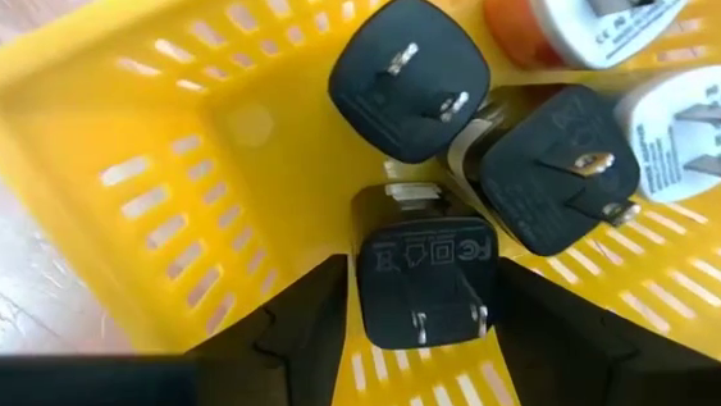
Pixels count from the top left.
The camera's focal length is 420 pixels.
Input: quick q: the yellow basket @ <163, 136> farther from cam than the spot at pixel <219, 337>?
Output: Yes.
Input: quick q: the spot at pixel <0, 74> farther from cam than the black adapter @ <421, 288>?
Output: No.
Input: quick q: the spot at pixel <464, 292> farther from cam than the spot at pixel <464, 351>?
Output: No.
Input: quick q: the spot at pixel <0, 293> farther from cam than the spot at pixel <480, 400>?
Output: Yes.
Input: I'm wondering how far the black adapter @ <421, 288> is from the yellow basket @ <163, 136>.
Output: It's about 6.8cm.
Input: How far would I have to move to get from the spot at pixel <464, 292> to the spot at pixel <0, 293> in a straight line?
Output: About 13.6cm apart.
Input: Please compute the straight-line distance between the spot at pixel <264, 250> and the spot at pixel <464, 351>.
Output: The distance is about 6.5cm.
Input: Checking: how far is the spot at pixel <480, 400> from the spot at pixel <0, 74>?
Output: Looks like 11.9cm.
